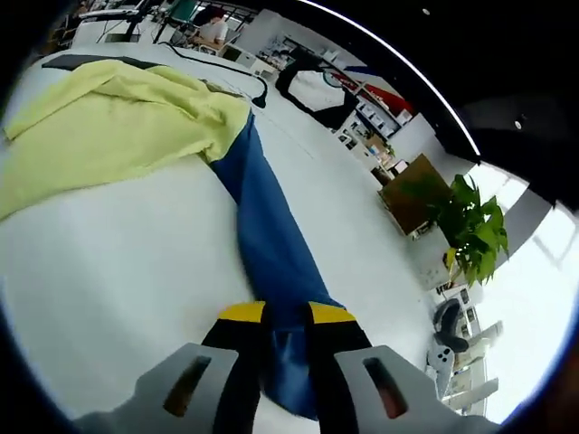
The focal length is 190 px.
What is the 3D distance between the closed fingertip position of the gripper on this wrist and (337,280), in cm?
8.1

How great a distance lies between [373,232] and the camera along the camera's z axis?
1.198 feet

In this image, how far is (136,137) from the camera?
0.404ft

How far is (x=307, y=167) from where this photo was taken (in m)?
0.340

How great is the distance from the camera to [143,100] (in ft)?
0.492

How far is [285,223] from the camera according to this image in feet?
0.509

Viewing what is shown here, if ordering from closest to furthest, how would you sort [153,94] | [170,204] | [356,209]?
1. [170,204]
2. [153,94]
3. [356,209]

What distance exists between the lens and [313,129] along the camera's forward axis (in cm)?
63.2

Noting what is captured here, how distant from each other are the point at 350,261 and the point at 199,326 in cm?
20.0

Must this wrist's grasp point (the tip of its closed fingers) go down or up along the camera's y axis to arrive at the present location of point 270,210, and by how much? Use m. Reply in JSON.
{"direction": "up", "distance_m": 0.060}

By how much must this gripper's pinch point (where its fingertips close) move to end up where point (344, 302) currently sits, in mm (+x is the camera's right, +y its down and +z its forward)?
(48, 36, 52)

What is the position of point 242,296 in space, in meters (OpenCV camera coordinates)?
(-0.031, 0.054, 0.119)

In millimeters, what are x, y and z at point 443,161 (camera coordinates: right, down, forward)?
(4128, -1451, 3635)

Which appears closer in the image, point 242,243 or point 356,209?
point 242,243

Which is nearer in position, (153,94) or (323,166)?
(153,94)

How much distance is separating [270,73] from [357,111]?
232.4 cm

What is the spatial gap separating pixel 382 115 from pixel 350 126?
7.813ft

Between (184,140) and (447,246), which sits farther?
(447,246)

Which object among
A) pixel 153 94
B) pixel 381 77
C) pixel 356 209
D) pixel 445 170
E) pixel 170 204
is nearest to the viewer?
pixel 170 204

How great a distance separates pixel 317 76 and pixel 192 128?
1041 millimetres

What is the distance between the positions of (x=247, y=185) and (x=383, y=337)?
0.781ft

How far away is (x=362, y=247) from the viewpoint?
28.8 centimetres

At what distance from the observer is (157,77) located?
18.3cm

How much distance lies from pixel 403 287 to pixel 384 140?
4870mm

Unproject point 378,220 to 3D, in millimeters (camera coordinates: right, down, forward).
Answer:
(234, 10, 454)

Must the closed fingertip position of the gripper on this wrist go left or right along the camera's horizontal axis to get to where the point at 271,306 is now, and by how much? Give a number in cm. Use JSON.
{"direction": "left", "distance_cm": 2.2}

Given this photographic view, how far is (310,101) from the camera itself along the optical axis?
2.971ft
